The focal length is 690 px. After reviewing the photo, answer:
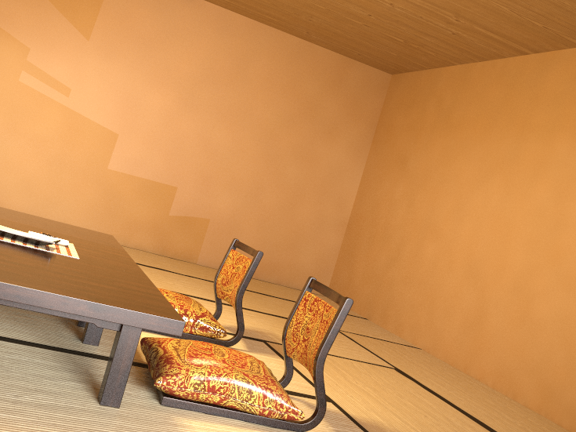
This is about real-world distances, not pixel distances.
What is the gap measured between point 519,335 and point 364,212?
2.74m

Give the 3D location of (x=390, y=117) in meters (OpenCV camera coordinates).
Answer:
(1.07, -1.02, 7.30)

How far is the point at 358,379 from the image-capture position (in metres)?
3.90

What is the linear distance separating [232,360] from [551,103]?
11.4 feet

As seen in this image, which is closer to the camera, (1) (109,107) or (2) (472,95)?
(2) (472,95)

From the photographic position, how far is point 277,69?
7.06 meters

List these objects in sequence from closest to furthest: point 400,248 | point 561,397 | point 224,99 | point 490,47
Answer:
point 561,397
point 490,47
point 400,248
point 224,99

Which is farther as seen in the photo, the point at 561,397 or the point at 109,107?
the point at 109,107

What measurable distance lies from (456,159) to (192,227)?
265 cm

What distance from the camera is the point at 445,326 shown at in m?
5.55

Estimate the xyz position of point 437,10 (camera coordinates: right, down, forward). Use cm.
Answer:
(109, -150, 511)

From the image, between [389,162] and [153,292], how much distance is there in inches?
188

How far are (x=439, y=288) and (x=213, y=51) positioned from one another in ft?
10.3

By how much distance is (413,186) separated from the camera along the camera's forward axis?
654 centimetres

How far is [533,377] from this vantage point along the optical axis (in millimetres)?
4580

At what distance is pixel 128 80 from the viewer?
21.5 ft

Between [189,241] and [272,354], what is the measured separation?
3260 mm

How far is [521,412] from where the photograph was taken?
14.2ft

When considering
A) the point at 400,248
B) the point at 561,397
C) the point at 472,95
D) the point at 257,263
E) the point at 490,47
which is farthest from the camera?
the point at 400,248

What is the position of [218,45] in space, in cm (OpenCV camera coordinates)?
(-68, -168, 682)

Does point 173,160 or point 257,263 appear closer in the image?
point 257,263

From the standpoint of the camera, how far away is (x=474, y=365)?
512 centimetres

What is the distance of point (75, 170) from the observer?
6.48 m
